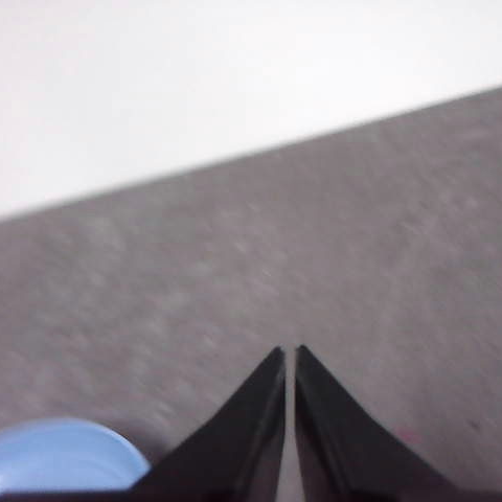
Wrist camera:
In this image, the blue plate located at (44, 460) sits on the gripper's left.
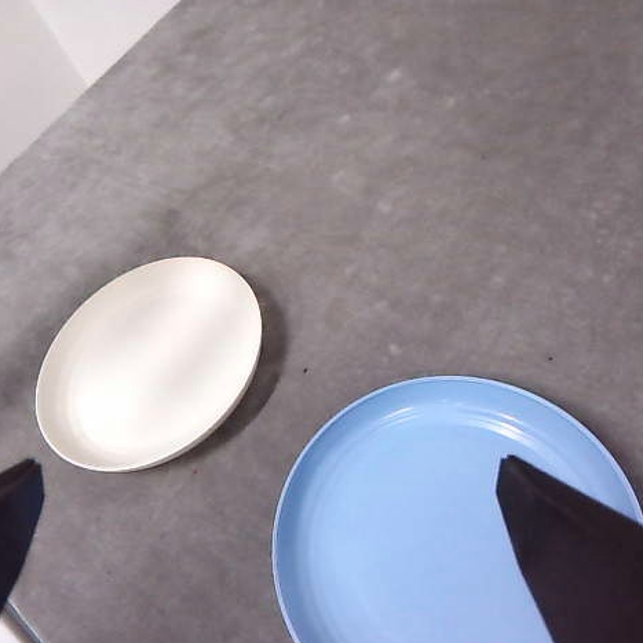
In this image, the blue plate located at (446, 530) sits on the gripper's right.
